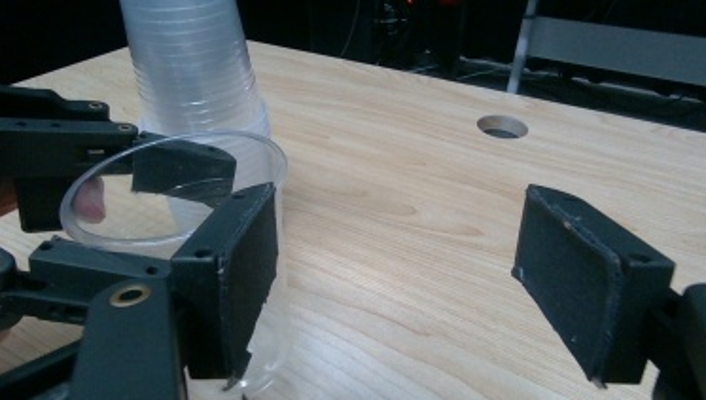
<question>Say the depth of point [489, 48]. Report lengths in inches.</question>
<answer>81.0 inches.</answer>
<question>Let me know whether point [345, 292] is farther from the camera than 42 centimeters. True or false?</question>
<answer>False.</answer>
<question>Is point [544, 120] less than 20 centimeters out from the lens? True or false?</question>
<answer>False.</answer>
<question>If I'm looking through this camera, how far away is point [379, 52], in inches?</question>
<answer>71.2 inches.</answer>
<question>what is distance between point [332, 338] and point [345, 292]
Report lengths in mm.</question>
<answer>32 millimeters.</answer>
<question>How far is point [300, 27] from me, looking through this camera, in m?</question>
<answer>1.583 meters.</answer>
